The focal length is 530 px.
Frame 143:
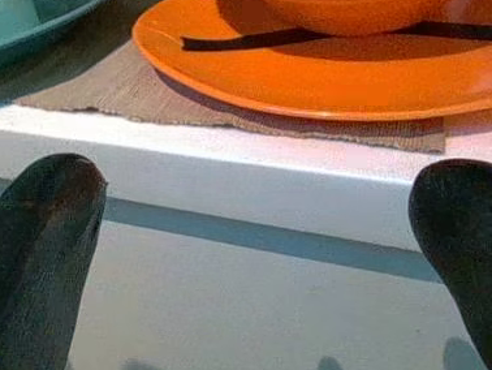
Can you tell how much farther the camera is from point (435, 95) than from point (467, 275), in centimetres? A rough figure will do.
11 centimetres
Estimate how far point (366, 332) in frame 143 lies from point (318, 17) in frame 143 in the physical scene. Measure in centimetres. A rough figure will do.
15 centimetres
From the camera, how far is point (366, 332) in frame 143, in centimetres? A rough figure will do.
26 centimetres
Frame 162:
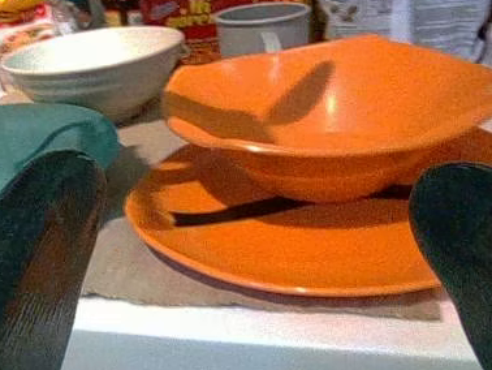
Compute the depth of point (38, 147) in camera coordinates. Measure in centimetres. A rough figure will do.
38 centimetres
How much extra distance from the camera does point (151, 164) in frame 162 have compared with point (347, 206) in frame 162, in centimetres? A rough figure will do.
7 centimetres
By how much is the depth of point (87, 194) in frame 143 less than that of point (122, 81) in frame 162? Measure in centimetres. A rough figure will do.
32 centimetres
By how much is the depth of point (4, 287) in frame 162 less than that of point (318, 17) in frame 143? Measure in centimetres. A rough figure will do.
17 centimetres
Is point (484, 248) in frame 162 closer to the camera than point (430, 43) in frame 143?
yes
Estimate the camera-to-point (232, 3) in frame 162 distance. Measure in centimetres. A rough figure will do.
51 centimetres
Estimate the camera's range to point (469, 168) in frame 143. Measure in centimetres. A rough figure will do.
9 centimetres
